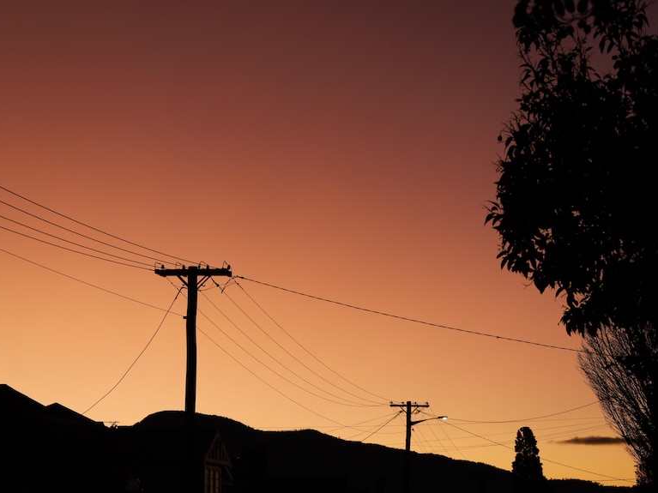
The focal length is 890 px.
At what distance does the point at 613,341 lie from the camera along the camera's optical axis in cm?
3404

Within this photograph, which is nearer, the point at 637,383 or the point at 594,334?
the point at 594,334

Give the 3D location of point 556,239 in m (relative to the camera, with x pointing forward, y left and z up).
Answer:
(16.42, -4.18, 0.13)

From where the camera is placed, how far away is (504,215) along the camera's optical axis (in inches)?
654

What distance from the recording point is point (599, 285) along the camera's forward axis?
1636cm

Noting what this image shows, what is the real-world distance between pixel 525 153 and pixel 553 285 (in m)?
2.50

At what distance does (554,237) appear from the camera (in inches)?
647

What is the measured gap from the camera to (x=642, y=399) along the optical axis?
106 feet

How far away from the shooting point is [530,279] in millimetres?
16696

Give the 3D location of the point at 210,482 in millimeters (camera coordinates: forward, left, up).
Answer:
(58515, 7787, -15513)

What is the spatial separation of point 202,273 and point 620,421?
16.9m

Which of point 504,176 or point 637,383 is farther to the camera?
point 637,383

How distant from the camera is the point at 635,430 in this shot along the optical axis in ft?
109

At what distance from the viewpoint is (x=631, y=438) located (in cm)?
3364

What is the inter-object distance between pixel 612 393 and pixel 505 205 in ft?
65.8

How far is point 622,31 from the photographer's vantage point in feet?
52.7

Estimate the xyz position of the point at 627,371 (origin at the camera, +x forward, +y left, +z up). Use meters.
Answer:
(31.18, -10.43, -4.38)

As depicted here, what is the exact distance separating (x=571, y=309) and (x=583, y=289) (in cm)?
43

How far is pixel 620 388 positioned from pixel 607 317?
58.9 ft

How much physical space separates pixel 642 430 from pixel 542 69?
19.9 m
